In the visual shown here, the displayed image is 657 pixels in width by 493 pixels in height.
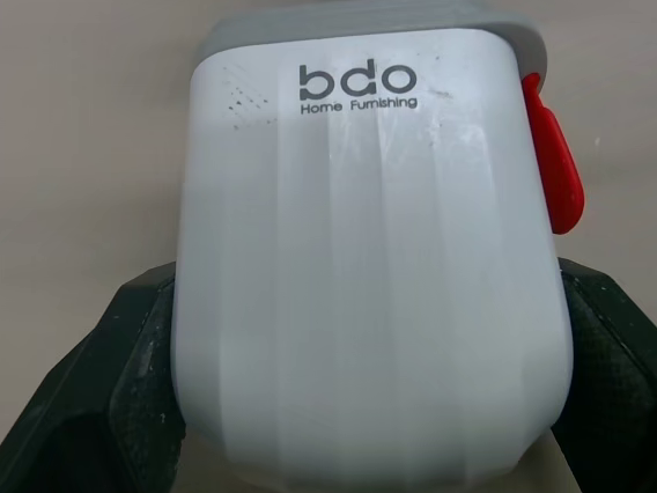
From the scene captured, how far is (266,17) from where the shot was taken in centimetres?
8.2

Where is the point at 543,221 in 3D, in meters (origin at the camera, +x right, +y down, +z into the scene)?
(0.034, -0.004, 0.071)

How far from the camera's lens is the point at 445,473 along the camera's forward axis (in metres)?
0.060

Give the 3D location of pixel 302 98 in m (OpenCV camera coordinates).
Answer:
(-0.004, -0.024, 0.074)

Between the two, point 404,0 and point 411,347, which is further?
point 404,0

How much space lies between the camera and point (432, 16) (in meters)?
0.078

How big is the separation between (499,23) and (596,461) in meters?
0.073

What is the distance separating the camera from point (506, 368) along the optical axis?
6.0 centimetres

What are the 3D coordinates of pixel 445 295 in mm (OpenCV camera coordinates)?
(16, 7, 63)

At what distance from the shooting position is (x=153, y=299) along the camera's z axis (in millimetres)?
74

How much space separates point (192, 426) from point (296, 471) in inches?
0.67

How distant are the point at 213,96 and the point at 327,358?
4.8cm

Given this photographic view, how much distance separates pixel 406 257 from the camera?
64 mm

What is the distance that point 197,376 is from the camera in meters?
0.064

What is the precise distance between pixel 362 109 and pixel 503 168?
0.94 inches

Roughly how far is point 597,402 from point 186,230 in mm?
67

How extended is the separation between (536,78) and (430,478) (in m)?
0.076

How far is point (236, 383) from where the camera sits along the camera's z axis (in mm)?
62

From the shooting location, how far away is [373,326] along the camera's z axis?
6.2 cm
